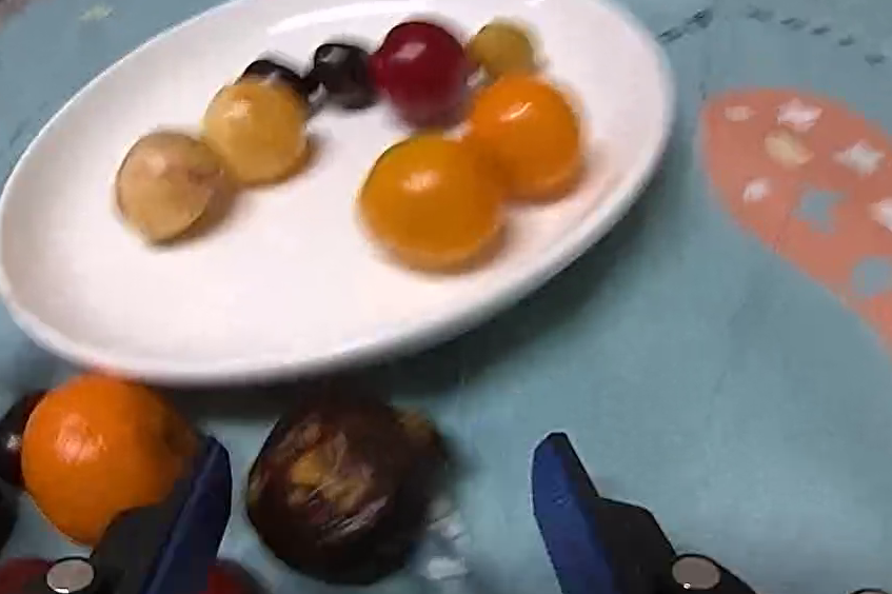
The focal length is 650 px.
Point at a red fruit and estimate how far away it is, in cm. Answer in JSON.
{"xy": [419, 64], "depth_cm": 22.0}
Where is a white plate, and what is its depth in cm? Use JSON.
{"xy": [284, 288], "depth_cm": 19.8}
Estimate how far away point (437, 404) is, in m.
0.161
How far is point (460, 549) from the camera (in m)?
0.134
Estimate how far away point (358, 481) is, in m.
0.130
